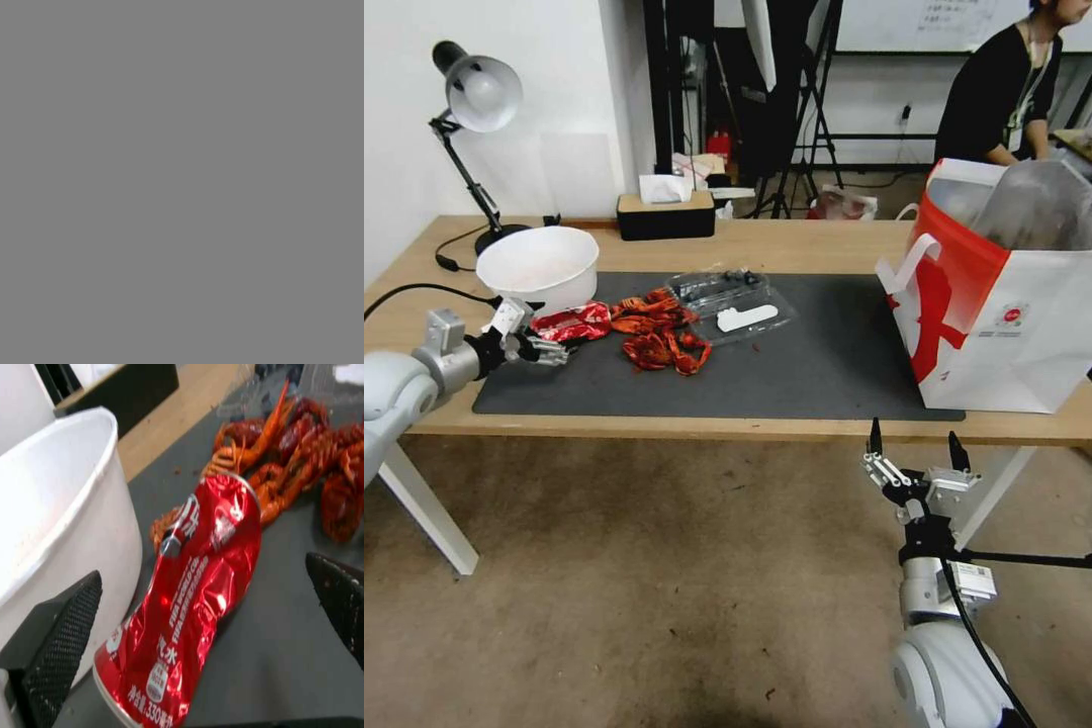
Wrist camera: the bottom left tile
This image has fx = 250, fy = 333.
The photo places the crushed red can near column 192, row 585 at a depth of 0.142 metres.
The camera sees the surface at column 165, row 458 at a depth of 0.342 metres.
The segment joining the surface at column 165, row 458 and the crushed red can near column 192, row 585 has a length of 0.229 metres.
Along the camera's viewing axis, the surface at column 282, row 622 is 0.158 metres out.
